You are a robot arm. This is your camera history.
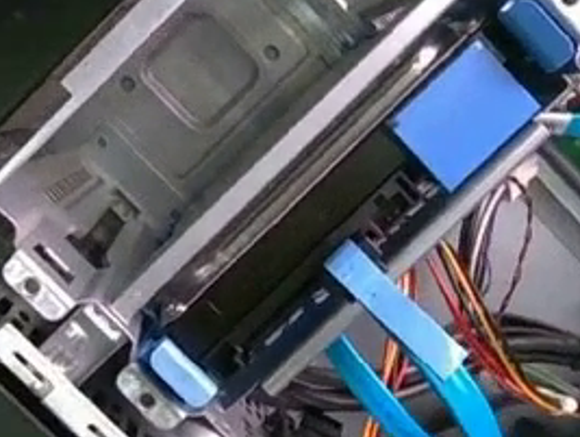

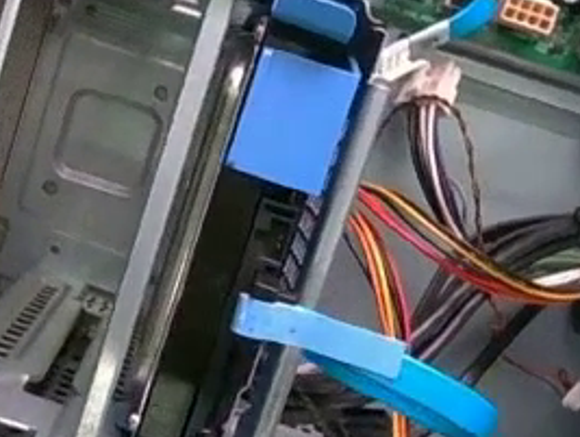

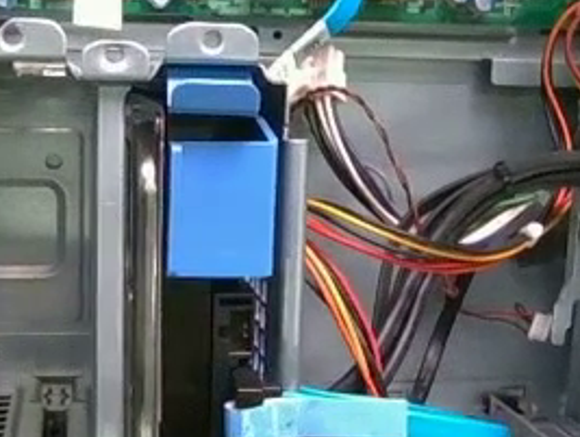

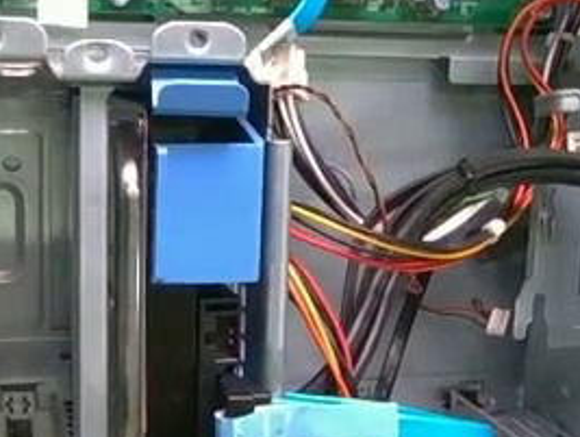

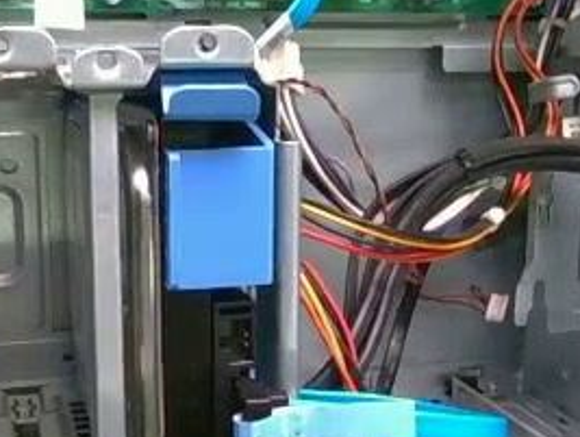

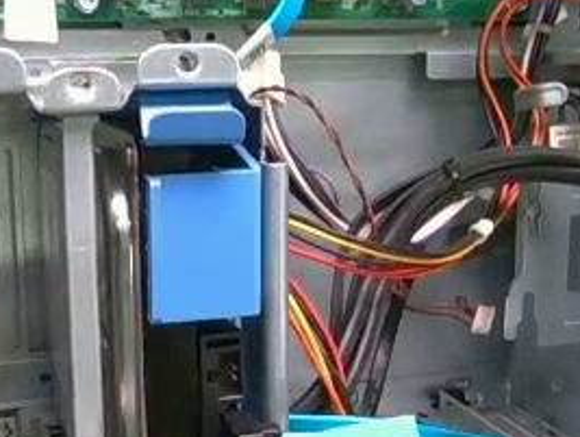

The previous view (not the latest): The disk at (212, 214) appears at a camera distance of 15.9 cm.
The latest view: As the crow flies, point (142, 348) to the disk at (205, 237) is 2.4 cm.
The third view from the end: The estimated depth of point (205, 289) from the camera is 16.7 cm.
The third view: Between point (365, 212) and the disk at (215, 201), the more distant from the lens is point (365, 212).
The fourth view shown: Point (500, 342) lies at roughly 36.8 cm from the camera.
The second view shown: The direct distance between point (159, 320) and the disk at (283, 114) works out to 5.3 cm.
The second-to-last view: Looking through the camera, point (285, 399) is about 16.7 cm away.
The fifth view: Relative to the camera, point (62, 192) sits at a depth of 30.1 cm.
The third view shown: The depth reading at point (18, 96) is 29.9 cm.
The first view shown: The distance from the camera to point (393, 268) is 20.3 cm.
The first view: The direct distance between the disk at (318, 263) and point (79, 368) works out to 6.0 cm.
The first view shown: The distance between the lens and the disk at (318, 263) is 19.6 cm.
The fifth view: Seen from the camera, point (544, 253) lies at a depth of 30.5 cm.
